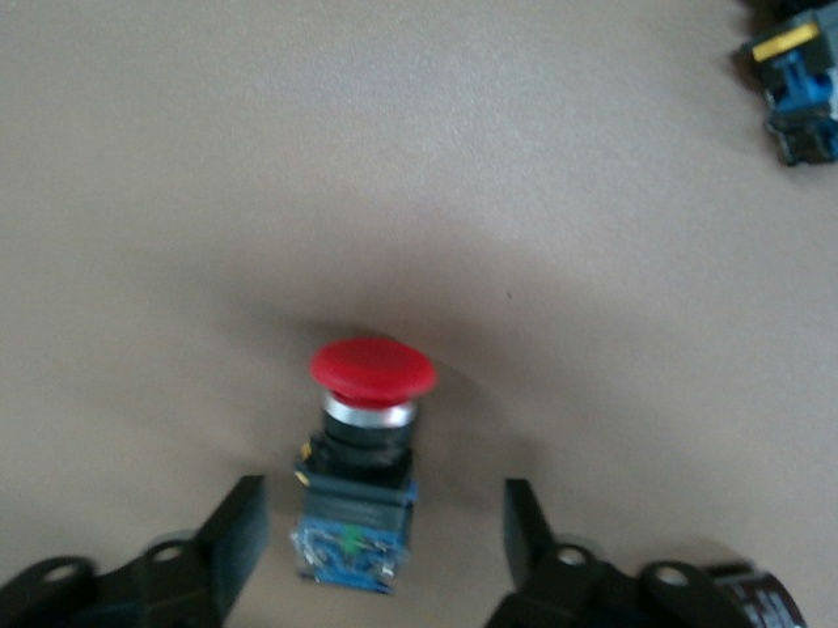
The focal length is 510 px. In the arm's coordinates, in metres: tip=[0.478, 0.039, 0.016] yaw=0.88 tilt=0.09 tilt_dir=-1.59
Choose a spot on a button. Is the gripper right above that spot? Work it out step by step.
Button: pixel (363, 450)
Where the gripper would land: (388, 500)
Gap right in the image ≈ -0.007 m
Gap up in the image ≈ 0.018 m
Image right, in the arm's axes = (cos(yaw), sin(yaw)) = (cos(0.88), sin(0.88)) = (0.637, 0.771)
Image up, in the arm's axes = (-sin(yaw), cos(yaw)) = (-0.771, 0.637)
Move = gap right × image right + gap up × image up = -0.007 × (0.637, 0.771) + 0.018 × (-0.771, 0.637) = (-0.018, 0.006) m
Goal = tip + move = (0.478, 0.039) + (-0.018, 0.006) = (0.460, 0.045) m
Length of the move = √((-0.018)² + 0.006²) = 0.019 m
Lined up (within 0.02 m)? 0.019 < 0.02, so yes
